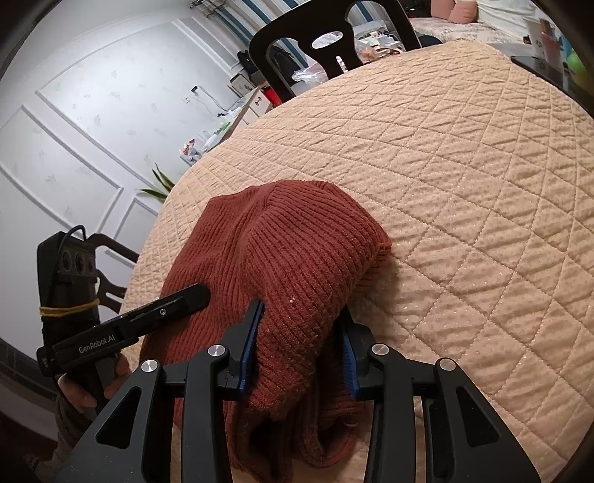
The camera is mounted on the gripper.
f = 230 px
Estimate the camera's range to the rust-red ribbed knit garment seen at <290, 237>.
0.123 m.
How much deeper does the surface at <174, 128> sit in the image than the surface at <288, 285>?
1.594 m.
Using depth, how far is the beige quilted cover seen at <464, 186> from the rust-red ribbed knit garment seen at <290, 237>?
0.124 m.
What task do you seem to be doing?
Handling or folding a knit garment
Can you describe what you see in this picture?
Black gripper jaws are at a rust-red ribbed knit garment on a beige quilted surface, with another black gripper device held by a hand at the left and dark chairs, a white panelled wall and a cluttered room behind.
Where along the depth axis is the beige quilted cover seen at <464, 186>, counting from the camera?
0.121 m.
